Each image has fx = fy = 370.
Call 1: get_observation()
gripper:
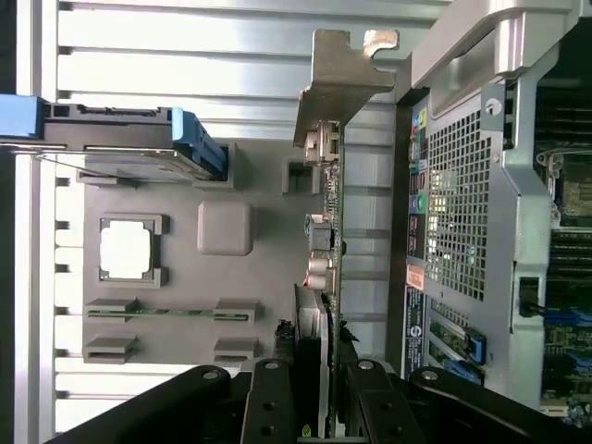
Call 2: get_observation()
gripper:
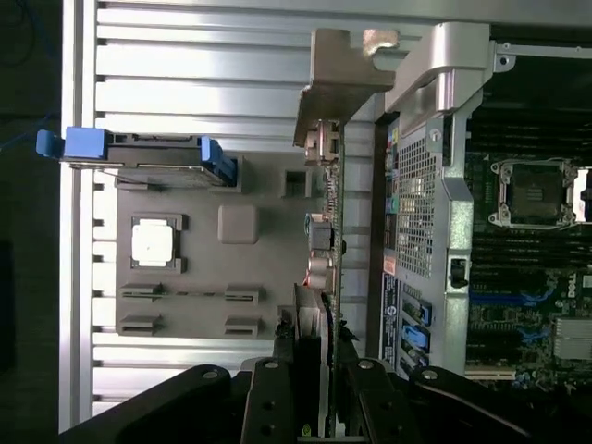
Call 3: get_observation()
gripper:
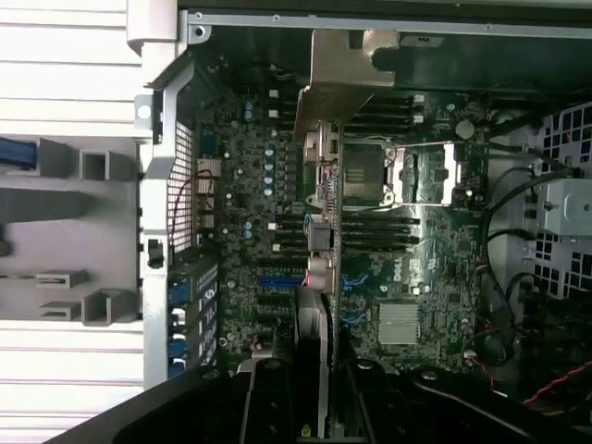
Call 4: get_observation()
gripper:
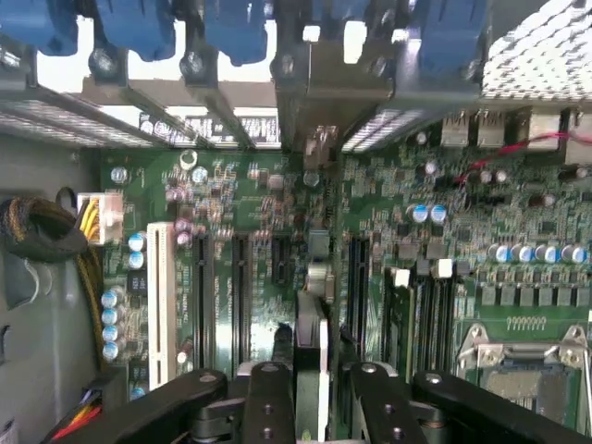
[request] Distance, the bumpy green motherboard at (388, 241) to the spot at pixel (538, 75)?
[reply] 9.9 cm
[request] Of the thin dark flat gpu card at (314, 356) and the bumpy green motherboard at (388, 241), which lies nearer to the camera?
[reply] the thin dark flat gpu card
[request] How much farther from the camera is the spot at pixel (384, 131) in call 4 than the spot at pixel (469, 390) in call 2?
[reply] 3.8 cm
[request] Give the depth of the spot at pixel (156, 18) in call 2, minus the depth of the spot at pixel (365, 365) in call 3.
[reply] 29.5 cm
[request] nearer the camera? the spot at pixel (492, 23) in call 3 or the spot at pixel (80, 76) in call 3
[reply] the spot at pixel (492, 23) in call 3
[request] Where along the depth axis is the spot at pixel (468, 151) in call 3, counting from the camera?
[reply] 38.5 cm
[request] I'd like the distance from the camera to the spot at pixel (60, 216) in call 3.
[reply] 36.9 cm
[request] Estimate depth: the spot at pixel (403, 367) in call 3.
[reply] 40.1 cm
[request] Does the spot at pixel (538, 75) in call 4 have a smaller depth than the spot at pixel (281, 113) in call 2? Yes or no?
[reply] yes
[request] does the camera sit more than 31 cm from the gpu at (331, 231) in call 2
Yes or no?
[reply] no
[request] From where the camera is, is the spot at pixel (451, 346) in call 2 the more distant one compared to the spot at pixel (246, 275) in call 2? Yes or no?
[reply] no
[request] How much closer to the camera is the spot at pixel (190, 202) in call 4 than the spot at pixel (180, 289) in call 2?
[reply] 21.3 cm
